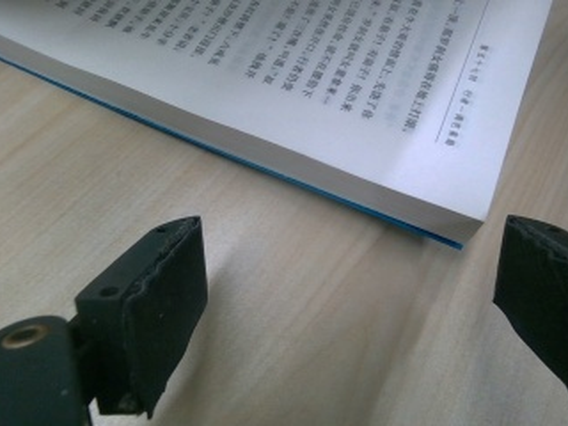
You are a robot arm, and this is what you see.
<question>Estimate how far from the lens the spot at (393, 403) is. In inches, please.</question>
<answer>4.2 in</answer>
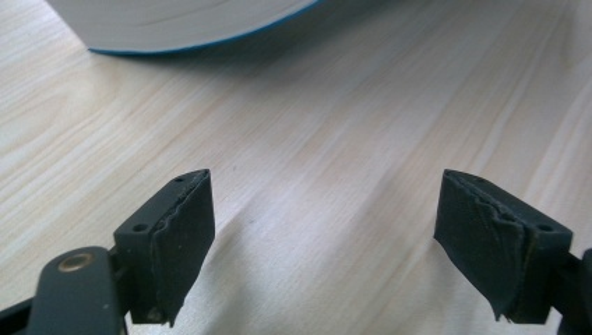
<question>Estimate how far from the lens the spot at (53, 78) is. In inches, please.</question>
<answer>6.2 in</answer>
